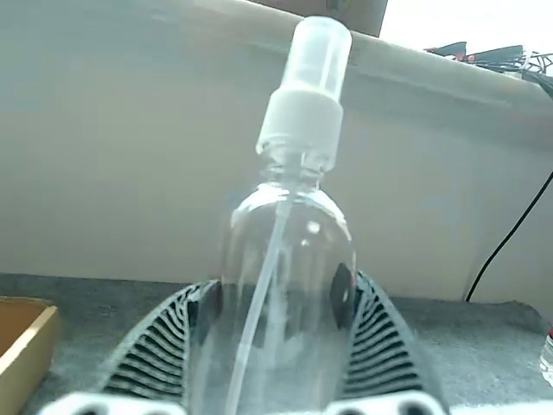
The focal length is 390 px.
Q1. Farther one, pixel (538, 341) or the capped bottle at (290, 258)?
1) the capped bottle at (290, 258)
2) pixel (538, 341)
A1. 2) pixel (538, 341)

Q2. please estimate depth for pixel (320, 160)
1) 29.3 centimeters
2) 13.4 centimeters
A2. 2) 13.4 centimeters

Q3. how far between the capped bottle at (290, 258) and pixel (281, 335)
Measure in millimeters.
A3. 23 millimeters

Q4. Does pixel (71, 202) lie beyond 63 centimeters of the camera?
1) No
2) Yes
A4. 1) No

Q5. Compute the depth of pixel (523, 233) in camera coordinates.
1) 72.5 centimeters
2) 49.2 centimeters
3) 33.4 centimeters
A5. 2) 49.2 centimeters

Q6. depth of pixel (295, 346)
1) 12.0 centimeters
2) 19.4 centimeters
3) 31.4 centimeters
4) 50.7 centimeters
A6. 1) 12.0 centimeters

